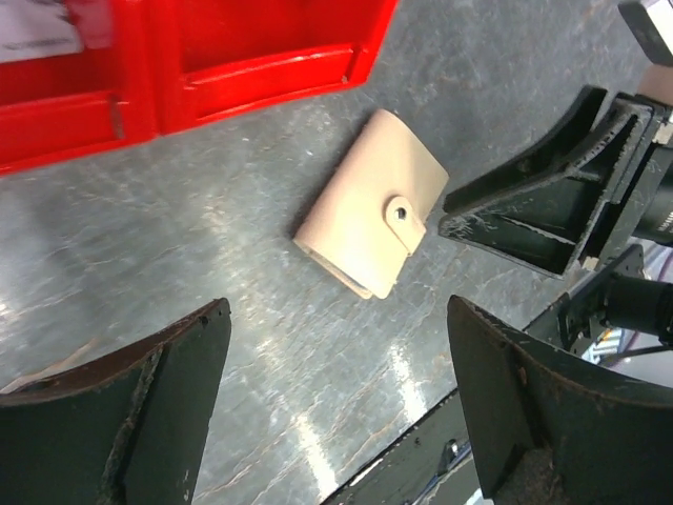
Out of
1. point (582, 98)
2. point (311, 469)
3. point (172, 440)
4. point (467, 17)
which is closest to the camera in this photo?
point (172, 440)

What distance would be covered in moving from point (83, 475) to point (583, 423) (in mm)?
81

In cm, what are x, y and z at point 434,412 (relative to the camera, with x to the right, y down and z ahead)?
(7.9, 13.6, 35.1)

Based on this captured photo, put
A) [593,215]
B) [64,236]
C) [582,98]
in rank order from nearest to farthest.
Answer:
[64,236] < [593,215] < [582,98]

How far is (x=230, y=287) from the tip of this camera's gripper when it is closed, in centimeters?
10.8

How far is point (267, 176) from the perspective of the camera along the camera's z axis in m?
0.242

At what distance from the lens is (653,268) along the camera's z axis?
0.592 metres

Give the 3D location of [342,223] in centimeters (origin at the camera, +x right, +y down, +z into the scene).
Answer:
(0.0, -1.9, 25.4)

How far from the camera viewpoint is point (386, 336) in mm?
311

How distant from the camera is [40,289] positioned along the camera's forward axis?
0.186 metres

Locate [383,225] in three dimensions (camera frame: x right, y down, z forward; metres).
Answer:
(0.026, -0.018, 0.270)

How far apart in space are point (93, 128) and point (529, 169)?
0.830ft

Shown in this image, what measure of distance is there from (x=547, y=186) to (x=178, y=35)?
201mm

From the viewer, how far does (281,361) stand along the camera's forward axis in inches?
10.31

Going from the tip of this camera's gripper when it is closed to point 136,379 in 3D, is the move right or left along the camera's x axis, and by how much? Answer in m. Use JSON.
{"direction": "left", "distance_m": 0.039}

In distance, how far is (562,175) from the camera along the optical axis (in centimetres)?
22.3

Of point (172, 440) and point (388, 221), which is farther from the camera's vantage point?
point (388, 221)

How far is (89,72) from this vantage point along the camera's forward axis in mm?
185

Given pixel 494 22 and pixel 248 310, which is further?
pixel 494 22

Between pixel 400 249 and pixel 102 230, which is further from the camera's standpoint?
pixel 400 249

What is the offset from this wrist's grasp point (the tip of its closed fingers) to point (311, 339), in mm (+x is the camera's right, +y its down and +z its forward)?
(-18, 37, 124)

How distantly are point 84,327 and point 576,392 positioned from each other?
210 mm

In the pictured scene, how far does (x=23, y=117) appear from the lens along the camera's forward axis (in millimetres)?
141

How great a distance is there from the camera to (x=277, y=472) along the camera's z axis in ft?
0.884

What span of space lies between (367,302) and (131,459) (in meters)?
0.224

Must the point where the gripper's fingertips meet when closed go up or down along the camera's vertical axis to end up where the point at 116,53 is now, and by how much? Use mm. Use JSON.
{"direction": "up", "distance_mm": 90}

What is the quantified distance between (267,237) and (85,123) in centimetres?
11.3
